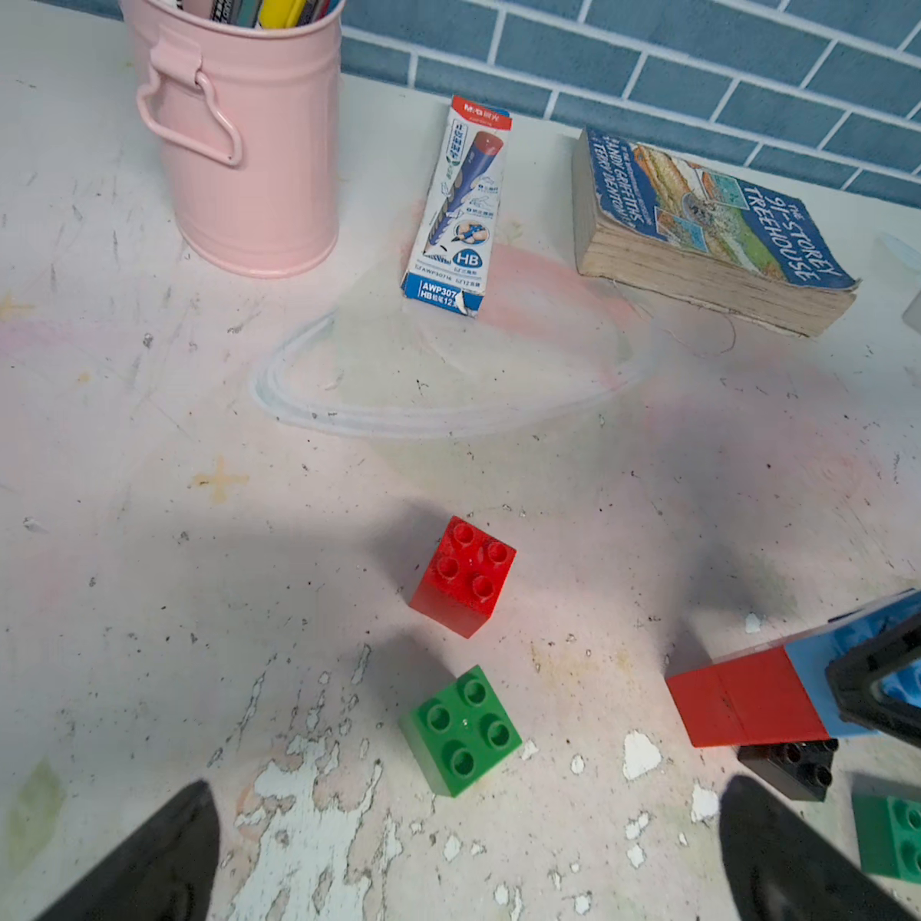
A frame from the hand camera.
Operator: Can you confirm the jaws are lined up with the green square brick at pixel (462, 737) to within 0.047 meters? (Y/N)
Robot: N
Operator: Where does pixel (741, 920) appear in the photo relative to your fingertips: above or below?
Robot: In the photo, pixel (741, 920) is below the fingertips.
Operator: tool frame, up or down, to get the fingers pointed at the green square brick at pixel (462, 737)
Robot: Go down.
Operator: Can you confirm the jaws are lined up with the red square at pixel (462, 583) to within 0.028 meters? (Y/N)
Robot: N
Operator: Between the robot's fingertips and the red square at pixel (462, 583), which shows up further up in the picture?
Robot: In the picture, the red square at pixel (462, 583) appears further up.
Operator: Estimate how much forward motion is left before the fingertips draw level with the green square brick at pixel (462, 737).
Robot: Roughly 0.069 meters.
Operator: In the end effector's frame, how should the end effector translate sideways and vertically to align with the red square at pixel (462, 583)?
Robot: The gripper should go 0.003 meters left and 0.041 meters down.
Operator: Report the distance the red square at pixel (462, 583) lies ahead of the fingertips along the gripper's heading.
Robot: About 0.114 meters along the axis.
